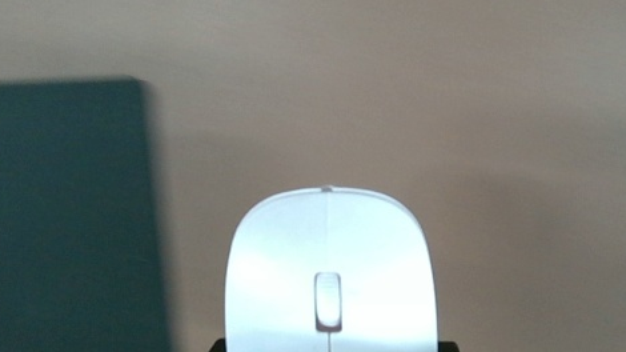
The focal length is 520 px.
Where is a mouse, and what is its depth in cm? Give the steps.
Position in the image: (332, 314)
Edge pixels: (227, 344), (436, 344)
Size in the image = 436 - 227 = 209 px
Physical size ≈ 5.4 cm
Depth = focal length × physical size / size in the image = 520 × 5.4 / 209 = 13.4 cm
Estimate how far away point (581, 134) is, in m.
0.267
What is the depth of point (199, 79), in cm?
28.5
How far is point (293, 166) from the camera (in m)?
0.288
